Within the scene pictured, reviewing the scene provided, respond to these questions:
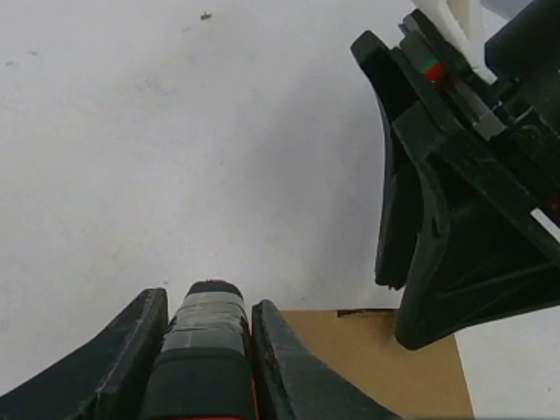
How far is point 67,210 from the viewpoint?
33.5 centimetres

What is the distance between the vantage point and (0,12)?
1.268ft

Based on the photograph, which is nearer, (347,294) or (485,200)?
(485,200)

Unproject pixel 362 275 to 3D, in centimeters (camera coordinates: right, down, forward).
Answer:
(4.9, 4.0, 36.7)

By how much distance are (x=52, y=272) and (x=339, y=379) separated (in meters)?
0.259

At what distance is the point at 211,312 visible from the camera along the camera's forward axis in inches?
5.13

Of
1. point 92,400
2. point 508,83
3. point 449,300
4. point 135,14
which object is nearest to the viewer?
point 92,400

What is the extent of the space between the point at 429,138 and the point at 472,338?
8.22 inches

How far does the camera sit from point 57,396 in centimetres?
8.1

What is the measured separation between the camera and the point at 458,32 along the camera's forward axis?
190 millimetres

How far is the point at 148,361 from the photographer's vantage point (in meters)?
0.111

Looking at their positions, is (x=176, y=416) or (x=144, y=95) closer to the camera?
(x=176, y=416)

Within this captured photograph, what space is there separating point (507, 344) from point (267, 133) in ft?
0.649

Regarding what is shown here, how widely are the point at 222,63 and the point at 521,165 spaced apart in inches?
10.01

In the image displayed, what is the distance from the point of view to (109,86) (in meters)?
0.382

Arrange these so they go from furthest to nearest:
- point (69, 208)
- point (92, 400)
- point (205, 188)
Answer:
point (205, 188) → point (69, 208) → point (92, 400)

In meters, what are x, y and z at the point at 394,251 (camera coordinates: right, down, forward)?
(0.051, 0.019, 0.275)

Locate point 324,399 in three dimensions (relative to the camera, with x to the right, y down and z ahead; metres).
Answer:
(0.006, 0.027, 0.084)

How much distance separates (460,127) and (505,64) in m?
0.035

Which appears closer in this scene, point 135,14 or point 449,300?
point 449,300

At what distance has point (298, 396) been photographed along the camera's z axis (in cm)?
8.5

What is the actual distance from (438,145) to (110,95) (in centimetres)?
24.9

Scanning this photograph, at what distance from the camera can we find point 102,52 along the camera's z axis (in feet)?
1.289
